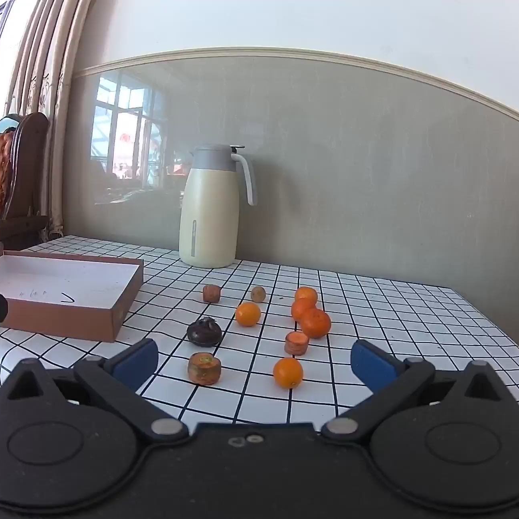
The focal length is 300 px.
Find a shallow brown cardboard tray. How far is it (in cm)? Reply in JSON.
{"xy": [62, 319], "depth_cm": 31.1}
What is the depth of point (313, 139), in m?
0.67
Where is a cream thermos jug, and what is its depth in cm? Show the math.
Pixel: (208, 235)
Edge pixels: (213, 267), (224, 144)
Size in the image = √((224 - 213)² + (267 - 144)²) = 123 px
Actual size ≈ 26.8 cm
Depth = focal length × actual size / size in the image = 300 × 26.8 / 123 = 65.4 cm
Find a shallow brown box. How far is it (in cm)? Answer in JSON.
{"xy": [75, 296], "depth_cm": 42.6}
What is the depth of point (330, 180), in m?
0.69
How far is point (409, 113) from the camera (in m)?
0.61
